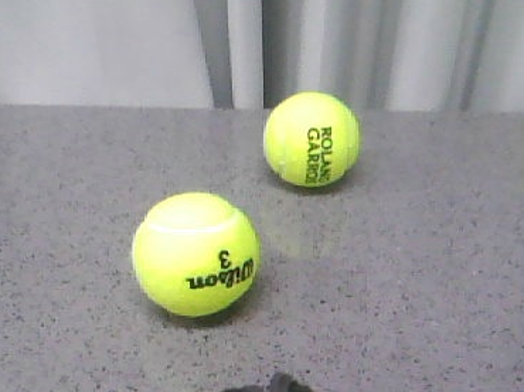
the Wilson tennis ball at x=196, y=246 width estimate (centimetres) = 6.5
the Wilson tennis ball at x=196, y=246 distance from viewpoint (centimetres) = 35.2
